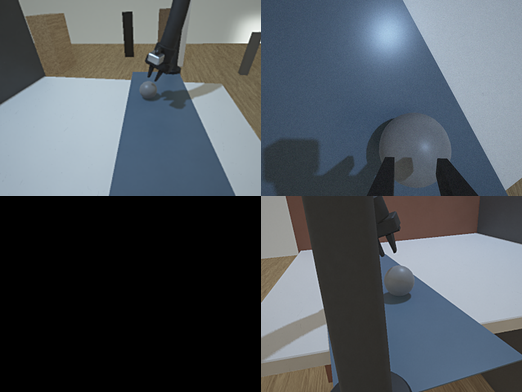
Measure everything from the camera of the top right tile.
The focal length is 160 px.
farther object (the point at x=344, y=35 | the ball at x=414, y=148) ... the point at x=344, y=35
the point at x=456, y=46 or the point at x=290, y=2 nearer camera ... the point at x=290, y=2
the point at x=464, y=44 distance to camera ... 19.8 cm
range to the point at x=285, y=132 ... 15.4 cm
